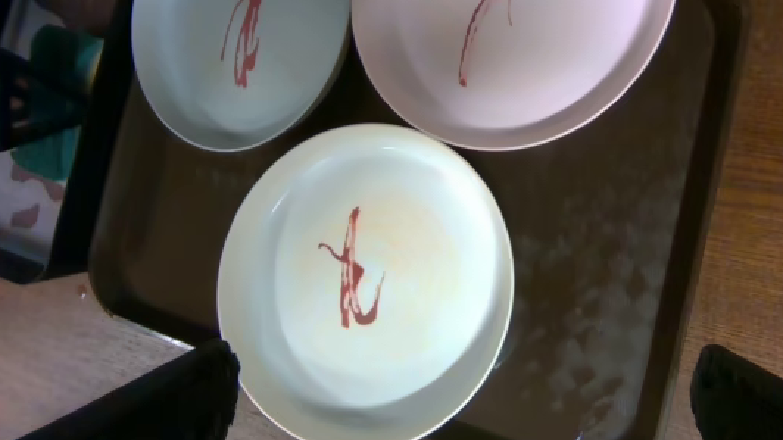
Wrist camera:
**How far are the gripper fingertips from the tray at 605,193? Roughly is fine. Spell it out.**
eight inches

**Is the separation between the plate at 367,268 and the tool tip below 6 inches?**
no

